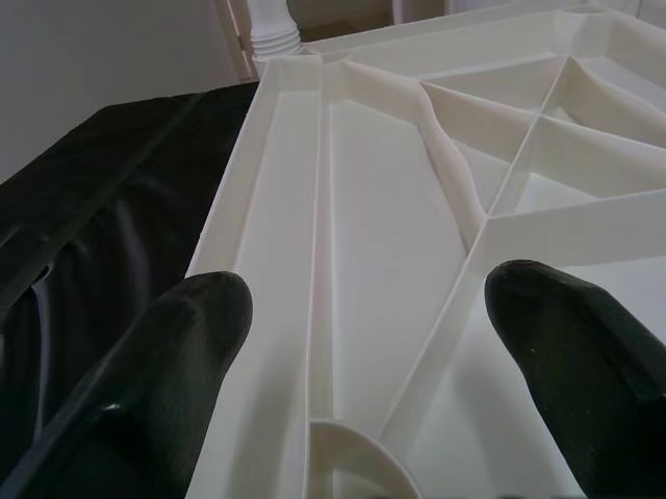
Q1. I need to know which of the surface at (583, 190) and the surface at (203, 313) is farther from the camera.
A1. The surface at (583, 190) is deeper.

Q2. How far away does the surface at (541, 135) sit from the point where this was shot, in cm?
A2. Roughly 20.0 cm from the viewpoint.

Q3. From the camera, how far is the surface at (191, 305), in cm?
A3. 7.7 cm.

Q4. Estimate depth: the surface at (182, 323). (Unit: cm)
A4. About 7.1 cm.

